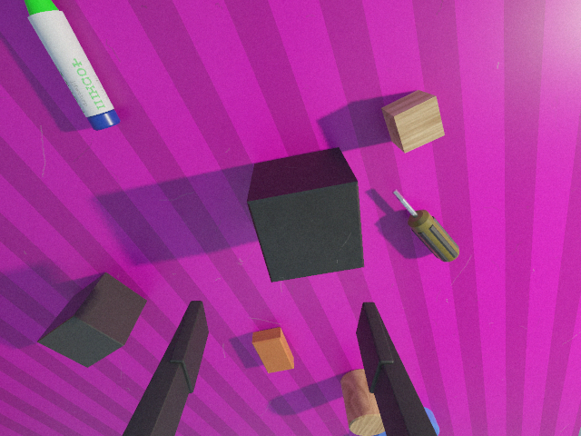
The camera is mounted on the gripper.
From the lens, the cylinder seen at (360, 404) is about 31.0 cm away.
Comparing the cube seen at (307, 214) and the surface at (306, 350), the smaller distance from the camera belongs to the cube seen at (307, 214).
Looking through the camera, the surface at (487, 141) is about 20.5 cm away.
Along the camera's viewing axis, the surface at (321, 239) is 17.1 cm out.
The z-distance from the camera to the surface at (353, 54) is 17.5 cm.
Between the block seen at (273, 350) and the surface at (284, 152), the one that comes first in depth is the surface at (284, 152).
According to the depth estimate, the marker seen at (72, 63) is 15.9 cm from the camera.
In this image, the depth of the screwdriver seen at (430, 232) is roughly 22.2 cm.
